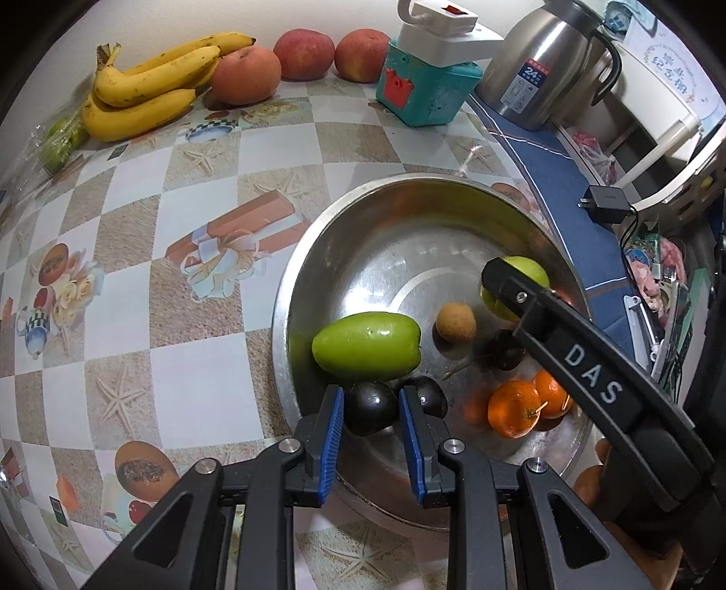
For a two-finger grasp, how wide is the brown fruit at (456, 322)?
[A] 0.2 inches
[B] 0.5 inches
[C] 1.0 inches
[C]
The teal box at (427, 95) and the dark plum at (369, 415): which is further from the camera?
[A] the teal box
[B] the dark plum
[A]
